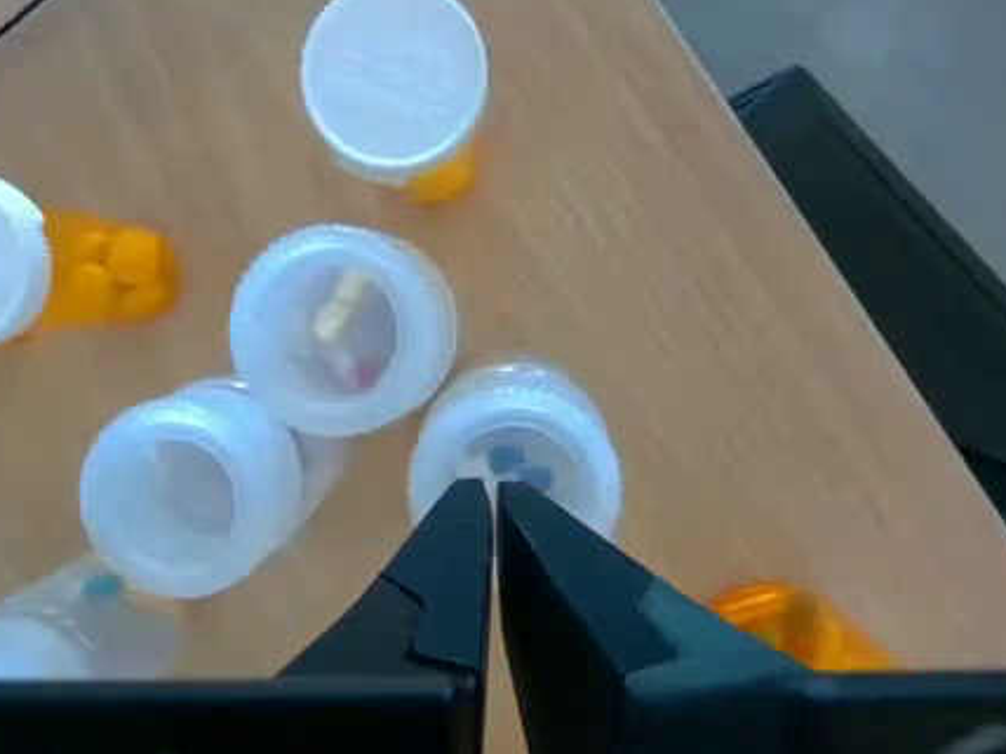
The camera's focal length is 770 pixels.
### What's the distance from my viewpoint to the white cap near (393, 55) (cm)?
Maybe 11.1 cm.

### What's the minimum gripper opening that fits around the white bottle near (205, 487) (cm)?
It measures about 3.3 cm.

